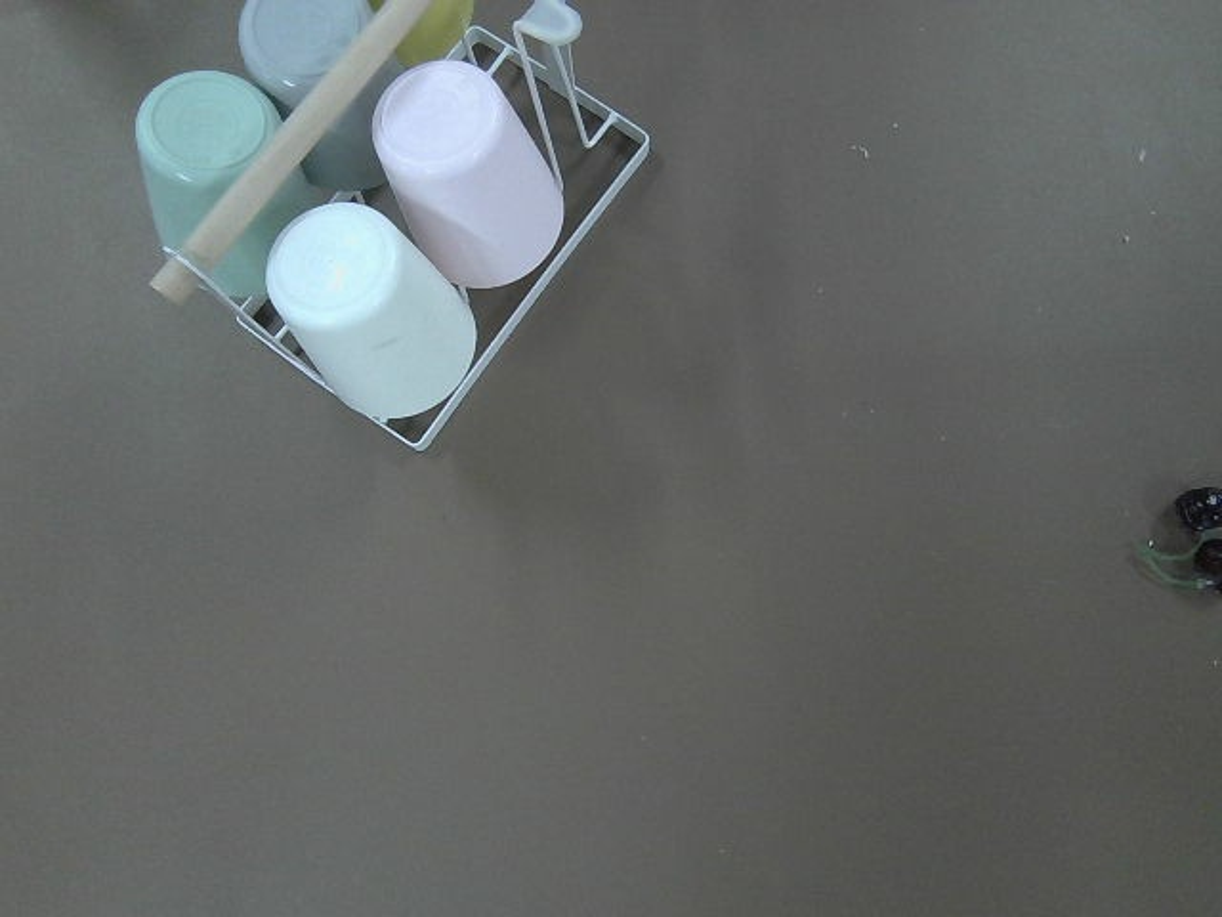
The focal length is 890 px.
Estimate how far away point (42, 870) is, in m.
0.461
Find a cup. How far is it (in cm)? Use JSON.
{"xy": [472, 182], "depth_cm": 36.7}
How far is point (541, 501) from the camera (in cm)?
49.1
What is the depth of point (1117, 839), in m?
0.456
